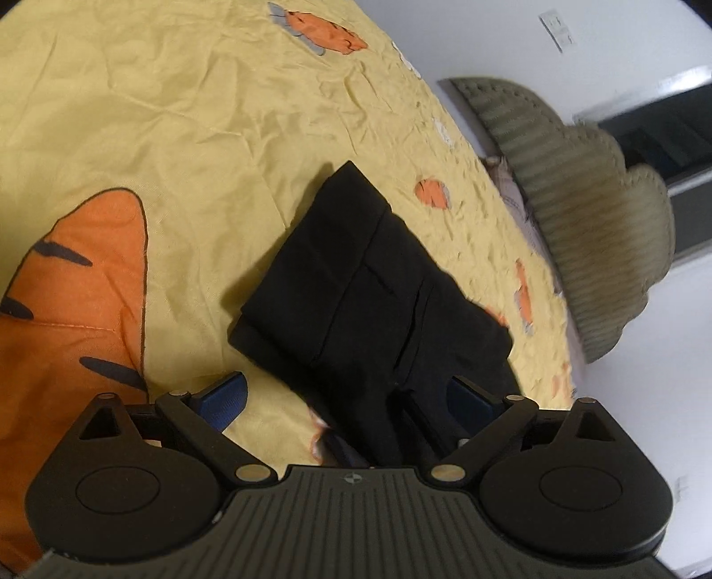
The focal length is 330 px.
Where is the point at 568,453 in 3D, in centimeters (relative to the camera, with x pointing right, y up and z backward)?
(5.1, -3.7, -5.9)

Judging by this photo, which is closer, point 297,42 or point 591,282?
point 297,42

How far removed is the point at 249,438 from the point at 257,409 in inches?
0.57

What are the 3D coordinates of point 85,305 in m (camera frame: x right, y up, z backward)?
(-0.104, -0.003, -0.096)

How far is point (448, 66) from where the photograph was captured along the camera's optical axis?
41.20 inches

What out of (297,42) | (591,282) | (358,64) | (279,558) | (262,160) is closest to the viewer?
(279,558)

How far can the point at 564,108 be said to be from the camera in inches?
39.67

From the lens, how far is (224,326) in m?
0.141

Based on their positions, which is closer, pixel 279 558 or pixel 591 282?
pixel 279 558

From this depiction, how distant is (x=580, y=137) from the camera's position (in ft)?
3.404

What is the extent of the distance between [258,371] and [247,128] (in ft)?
0.480

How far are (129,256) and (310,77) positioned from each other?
0.240m

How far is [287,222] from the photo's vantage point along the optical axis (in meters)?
0.190

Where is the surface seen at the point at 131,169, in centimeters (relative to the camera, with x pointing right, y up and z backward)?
(-10.1, 5.9, -11.8)

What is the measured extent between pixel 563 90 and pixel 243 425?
153.6 centimetres

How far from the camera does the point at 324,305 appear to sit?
179mm

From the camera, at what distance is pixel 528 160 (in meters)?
1.215

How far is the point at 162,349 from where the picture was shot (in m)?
0.117

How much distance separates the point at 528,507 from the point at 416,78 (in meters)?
0.706

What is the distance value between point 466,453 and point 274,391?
10.6 cm

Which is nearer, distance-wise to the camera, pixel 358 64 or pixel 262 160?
pixel 262 160

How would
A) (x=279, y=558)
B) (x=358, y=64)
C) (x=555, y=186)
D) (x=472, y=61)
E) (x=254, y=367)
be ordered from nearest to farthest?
(x=279, y=558), (x=254, y=367), (x=358, y=64), (x=472, y=61), (x=555, y=186)

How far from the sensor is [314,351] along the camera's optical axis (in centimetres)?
16.8
